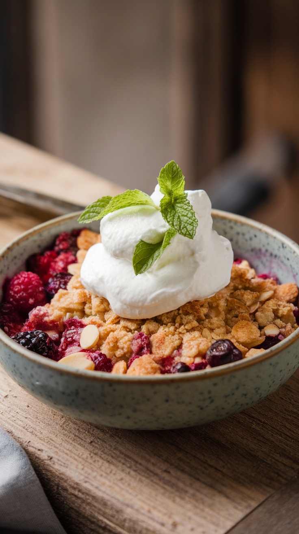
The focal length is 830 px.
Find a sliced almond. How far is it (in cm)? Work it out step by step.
Location: (78, 361)
Edges: (61, 358), (94, 364)
Apparent size = sqrt((94 - 61)**2 + (364 - 358)**2) = 34 px
Physical size ~ 1.5 cm
Depth = focal length * physical size / apparent size = 830 * 1.5 / 34 = 36.6 cm
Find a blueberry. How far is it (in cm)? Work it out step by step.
Location: (222, 353)
Edges: (206, 356), (240, 350)
Apparent size = sqrt((240 - 206)**2 + (356 - 350)**2) = 35 px
Physical size ~ 1.5 cm
Depth = focal length * physical size / apparent size = 830 * 1.5 / 35 = 35.6 cm
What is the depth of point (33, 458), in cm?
36.7
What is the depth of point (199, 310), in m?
0.390
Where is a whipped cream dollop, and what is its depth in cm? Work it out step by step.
Location: (167, 272)
Edges: (80, 275), (230, 248)
Apparent size = sqrt((230 - 80)**2 + (275 - 248)**2) = 152 px
Physical size ~ 7.2 cm
Depth = focal length * physical size / apparent size = 830 * 7.2 / 152 = 39.3 cm
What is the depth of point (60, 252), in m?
0.449
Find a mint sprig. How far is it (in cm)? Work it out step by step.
Location: (167, 208)
Edges: (80, 222), (189, 203)
Apparent size = sqrt((189 - 80)**2 + (222 - 203)**2) = 111 px
Physical size ~ 5.3 cm
Depth = focal length * physical size / apparent size = 830 * 5.3 / 111 = 39.6 cm
